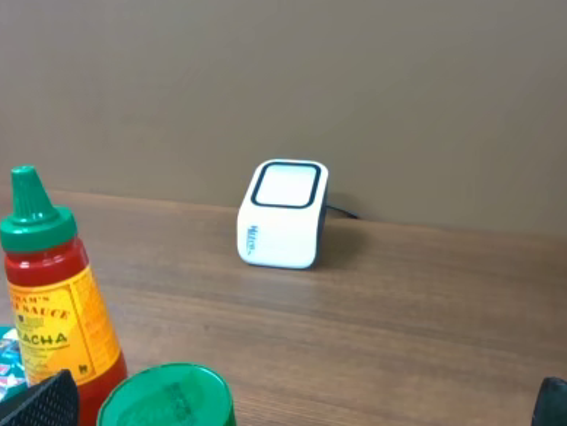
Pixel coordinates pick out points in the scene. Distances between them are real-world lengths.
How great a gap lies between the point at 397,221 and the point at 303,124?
178 millimetres

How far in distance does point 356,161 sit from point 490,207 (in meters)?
0.18

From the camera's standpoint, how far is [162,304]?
1.537ft

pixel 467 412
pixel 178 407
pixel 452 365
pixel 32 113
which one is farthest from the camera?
pixel 32 113

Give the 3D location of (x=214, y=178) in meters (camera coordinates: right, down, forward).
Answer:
(-0.097, -0.049, 0.688)

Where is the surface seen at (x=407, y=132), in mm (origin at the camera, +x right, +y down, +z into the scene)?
(153, -100, 579)

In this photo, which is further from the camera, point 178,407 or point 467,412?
point 467,412

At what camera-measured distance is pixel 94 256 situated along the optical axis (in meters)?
0.57

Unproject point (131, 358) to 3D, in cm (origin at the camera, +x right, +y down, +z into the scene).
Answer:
(-12.5, 12.1, 39.5)

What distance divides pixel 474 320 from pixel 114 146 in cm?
55.6

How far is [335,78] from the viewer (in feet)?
1.90

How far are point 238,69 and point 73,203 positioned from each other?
0.33 metres

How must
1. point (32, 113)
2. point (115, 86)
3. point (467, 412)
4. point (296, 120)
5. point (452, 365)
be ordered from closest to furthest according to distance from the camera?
point (467, 412) < point (452, 365) < point (296, 120) < point (115, 86) < point (32, 113)

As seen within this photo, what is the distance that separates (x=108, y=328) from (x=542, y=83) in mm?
499

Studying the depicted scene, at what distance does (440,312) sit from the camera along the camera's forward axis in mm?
439

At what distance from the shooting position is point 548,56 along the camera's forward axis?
1.641 ft

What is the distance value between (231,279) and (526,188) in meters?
0.37

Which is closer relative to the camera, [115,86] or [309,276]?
[309,276]

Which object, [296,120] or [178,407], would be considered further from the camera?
[296,120]

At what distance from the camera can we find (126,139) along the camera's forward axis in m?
0.71

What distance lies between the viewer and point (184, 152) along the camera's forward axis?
0.69 meters

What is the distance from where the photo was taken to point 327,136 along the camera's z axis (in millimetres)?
613

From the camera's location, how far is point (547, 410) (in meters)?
0.09
